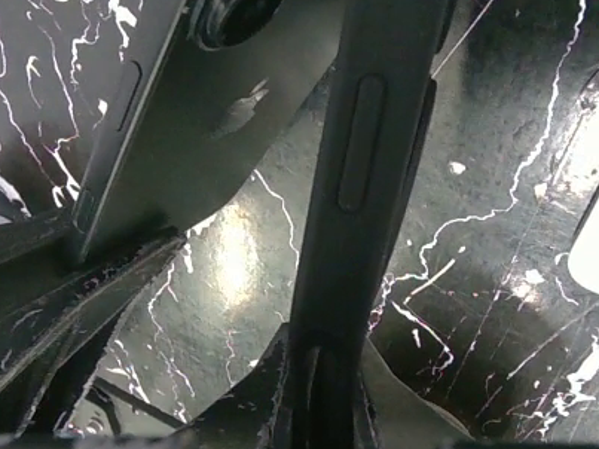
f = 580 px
<question>Give the depth of pixel column 538, row 399 relative to the camera.</question>
<answer>approximately 9.2in</answer>
<question>Is the case seen at column 370, row 147 set back farther from the camera than pixel column 138, row 427? (Y/N)</question>
<answer>N</answer>
<question>Depth ordering question: pixel column 354, row 315 in front of pixel column 550, row 33 relative to the camera? (Y/N)</question>
<answer>Y</answer>
<question>If I drew a straight line from pixel column 558, row 48 to the case seen at column 370, row 147, how long would it be?</question>
<answer>approximately 3.9in</answer>
